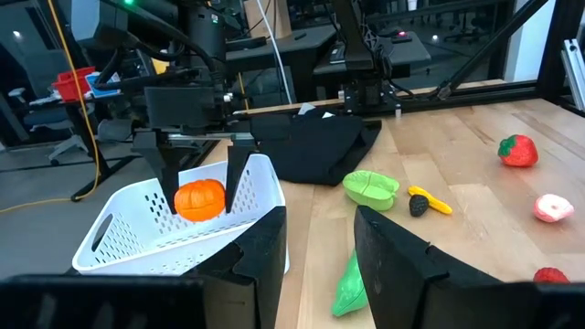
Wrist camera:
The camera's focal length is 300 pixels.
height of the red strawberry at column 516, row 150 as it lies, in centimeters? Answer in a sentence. The red strawberry at column 516, row 150 rises 4.2 cm from the work surface.
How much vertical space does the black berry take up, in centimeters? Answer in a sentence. The black berry stands 1.7 cm high.
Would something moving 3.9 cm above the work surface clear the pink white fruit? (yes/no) yes
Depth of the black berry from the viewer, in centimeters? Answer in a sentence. The estimated depth of the black berry from the camera is 35.9 cm.
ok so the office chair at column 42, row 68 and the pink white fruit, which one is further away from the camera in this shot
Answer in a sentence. When the office chair at column 42, row 68 and the pink white fruit are compared by camera distance, the farther is the office chair.
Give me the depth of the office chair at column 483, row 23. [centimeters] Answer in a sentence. From the viewpoint of this photo, the office chair at column 483, row 23 is 330.3 cm away.
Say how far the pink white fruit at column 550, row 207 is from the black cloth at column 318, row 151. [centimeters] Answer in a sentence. Between the pink white fruit at column 550, row 207 and the black cloth at column 318, row 151, the distance is 32.1 cm.
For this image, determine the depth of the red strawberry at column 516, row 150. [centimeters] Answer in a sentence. The distance from the camera to the red strawberry at column 516, row 150 is 40.1 cm.
